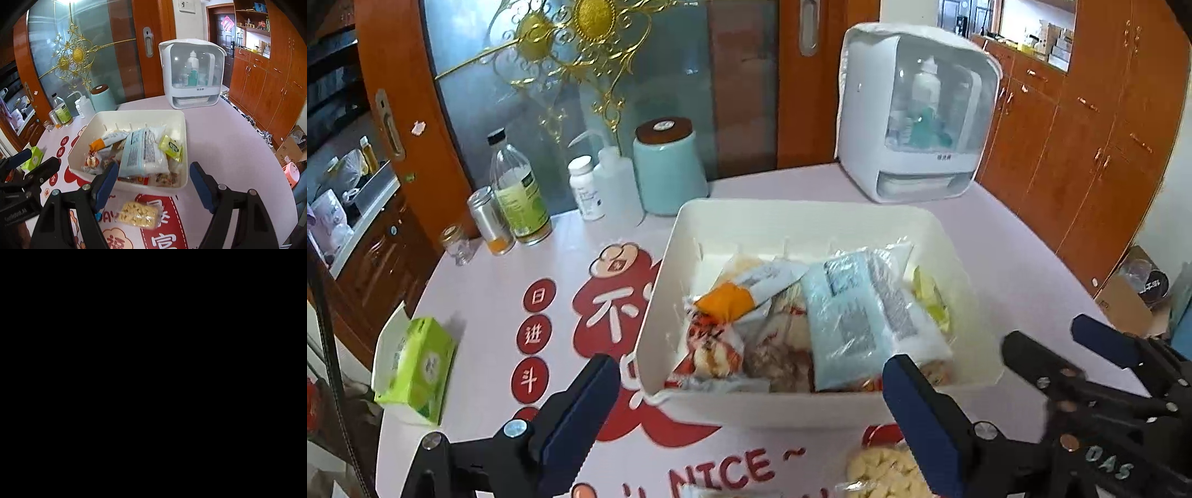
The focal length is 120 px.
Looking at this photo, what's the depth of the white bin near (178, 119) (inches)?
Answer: 14.4 in
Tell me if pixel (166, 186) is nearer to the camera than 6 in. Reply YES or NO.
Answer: NO
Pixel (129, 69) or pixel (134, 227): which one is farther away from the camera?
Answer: pixel (129, 69)
